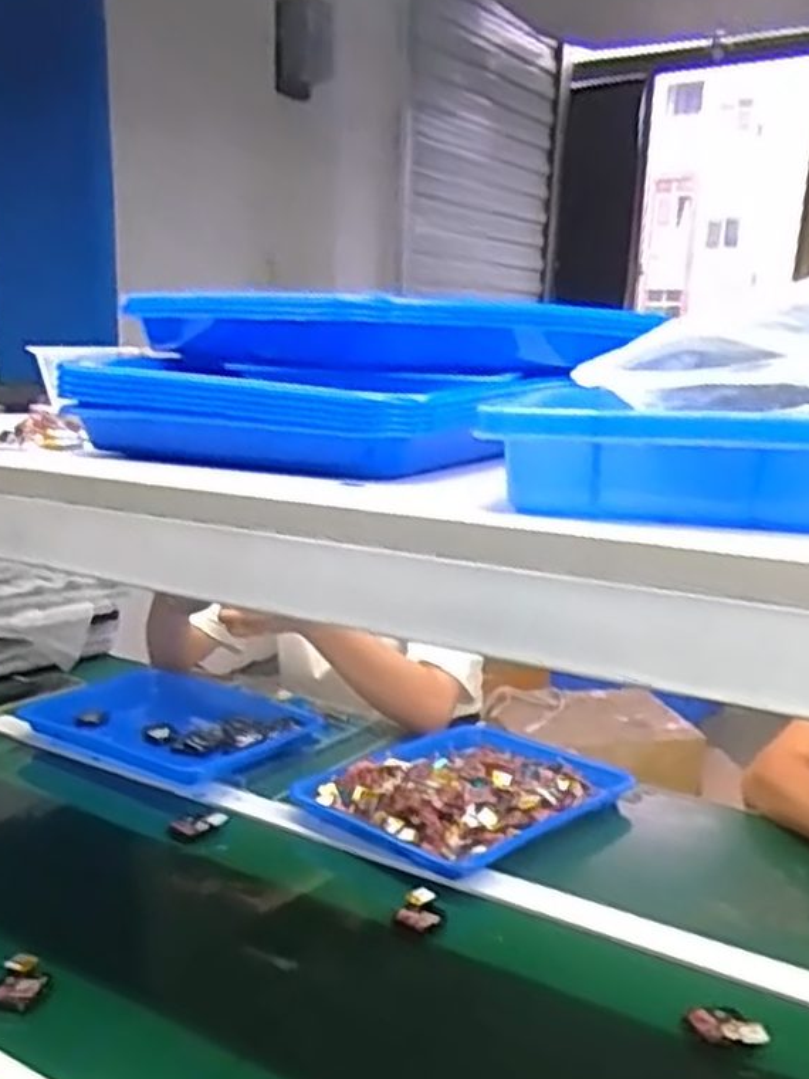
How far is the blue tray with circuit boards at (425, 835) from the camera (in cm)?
113.1
